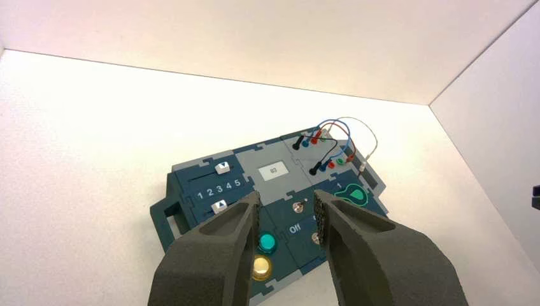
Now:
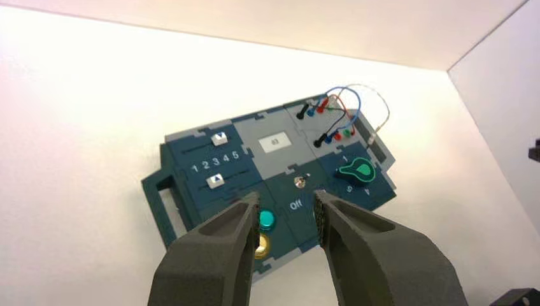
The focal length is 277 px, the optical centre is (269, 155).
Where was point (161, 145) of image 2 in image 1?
[168, 175]
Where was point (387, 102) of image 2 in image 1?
[374, 132]
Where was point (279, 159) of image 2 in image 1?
[277, 186]
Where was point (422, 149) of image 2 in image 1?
[411, 177]
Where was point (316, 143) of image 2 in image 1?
[311, 171]
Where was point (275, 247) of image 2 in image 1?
[276, 269]
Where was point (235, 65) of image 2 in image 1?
[234, 103]
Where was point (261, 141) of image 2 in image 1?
[261, 170]
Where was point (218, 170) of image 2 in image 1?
[221, 197]
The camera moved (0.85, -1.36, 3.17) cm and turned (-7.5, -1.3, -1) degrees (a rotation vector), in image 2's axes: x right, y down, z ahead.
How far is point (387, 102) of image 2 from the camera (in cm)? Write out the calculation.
In image 1: (374, 132)
Lens distortion: small
Without the rotation = (374, 132) rotated by (7.5, 1.3, 1) degrees = (384, 96)
Shift in y = 96 - 102 = -6 px, too small to triangulate
Estimated depth ≈ 69.5 cm
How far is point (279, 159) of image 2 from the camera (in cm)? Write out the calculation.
In image 1: (277, 186)
Lens distortion: small
Without the rotation = (277, 186) rotated by (7.5, 1.3, 1) degrees = (283, 150)
Shift in y = 150 - 159 = -9 px, too small to triangulate
Estimated depth ≈ 41.4 cm
